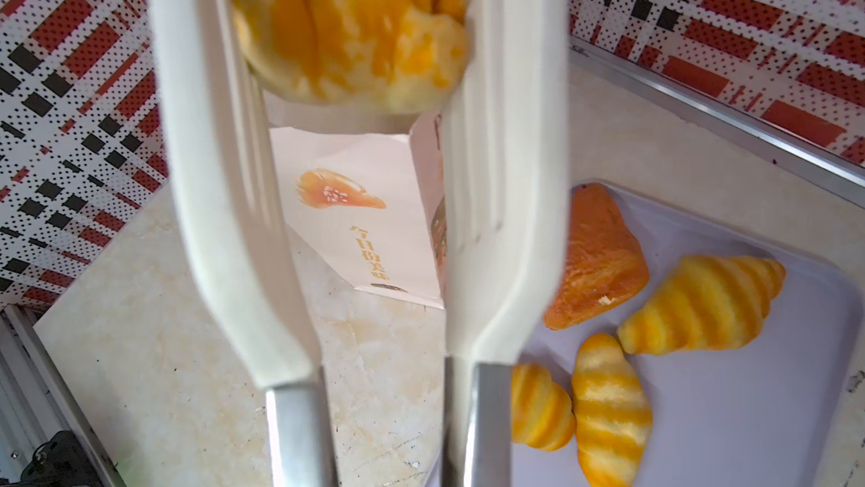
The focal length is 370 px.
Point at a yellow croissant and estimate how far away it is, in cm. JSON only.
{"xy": [708, 306], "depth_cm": 31.3}
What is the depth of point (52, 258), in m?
0.54
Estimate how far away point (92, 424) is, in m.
0.46
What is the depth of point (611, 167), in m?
0.41
